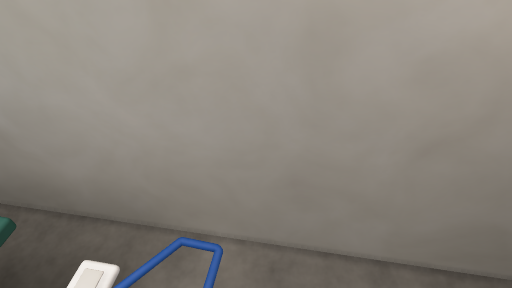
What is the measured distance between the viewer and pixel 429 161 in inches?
43.20

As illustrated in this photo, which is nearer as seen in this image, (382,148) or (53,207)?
(382,148)

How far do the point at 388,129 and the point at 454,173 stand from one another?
0.965ft

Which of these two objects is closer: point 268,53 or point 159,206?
point 268,53

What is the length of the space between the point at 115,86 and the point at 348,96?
76.9 centimetres

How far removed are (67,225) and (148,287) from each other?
2.068 ft

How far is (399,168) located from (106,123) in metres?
1.084

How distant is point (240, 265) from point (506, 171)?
1127 millimetres

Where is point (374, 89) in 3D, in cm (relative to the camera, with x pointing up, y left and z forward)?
(15.5, -33.8, 95.5)

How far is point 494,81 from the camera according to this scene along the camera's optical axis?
0.870m

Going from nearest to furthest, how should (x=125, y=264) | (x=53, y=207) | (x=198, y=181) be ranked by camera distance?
1. (x=198, y=181)
2. (x=125, y=264)
3. (x=53, y=207)

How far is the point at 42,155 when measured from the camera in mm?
1518

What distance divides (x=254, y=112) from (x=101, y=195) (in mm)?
1010

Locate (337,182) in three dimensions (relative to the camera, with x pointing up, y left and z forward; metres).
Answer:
(-0.144, -0.305, 1.255)

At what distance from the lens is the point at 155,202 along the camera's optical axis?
160.5 cm

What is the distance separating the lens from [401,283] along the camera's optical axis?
58.48 inches

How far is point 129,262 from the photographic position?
5.353 feet

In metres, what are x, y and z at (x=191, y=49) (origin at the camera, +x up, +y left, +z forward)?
(0.277, 0.189, 0.982)

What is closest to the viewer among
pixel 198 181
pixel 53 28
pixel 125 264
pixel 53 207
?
pixel 53 28

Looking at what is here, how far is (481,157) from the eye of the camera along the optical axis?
104.5 cm

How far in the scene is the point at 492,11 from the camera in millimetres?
759

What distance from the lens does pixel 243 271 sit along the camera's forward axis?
156.6 centimetres

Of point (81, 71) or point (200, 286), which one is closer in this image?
point (81, 71)
